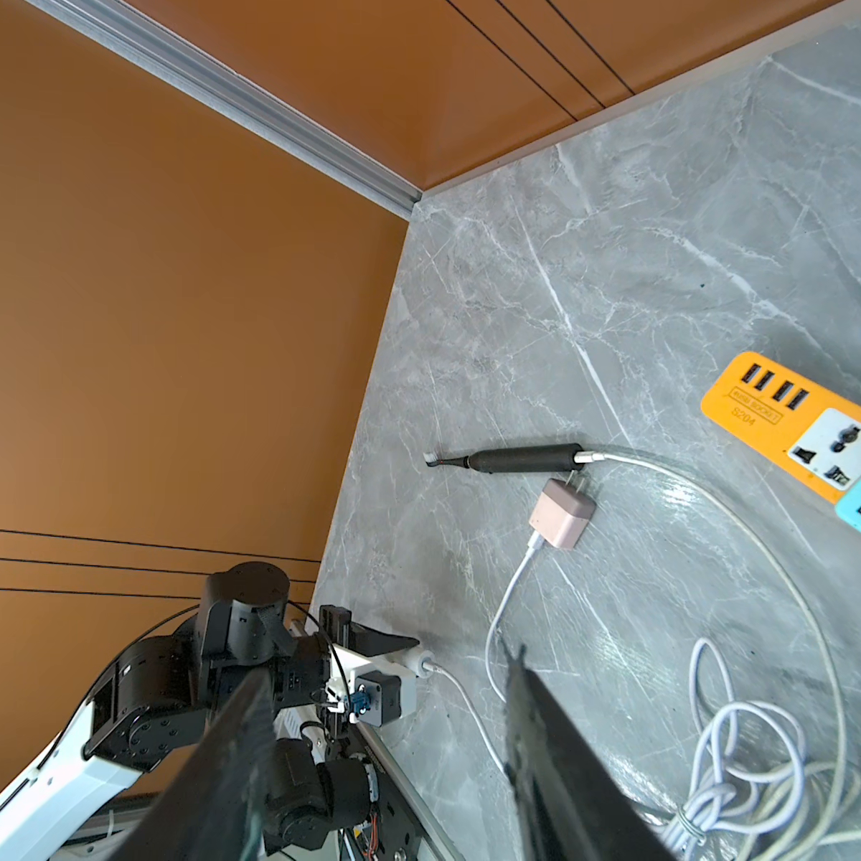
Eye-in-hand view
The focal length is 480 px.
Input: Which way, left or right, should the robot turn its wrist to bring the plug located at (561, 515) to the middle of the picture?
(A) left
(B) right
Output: B
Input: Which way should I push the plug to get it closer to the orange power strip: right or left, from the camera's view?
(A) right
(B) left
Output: A
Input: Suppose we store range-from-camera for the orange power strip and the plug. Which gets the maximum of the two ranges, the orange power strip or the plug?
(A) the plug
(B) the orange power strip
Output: A
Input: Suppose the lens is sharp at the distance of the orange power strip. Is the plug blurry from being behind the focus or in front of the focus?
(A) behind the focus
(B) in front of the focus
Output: A
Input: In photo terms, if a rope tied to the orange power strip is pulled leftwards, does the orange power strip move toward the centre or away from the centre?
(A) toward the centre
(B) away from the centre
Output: A
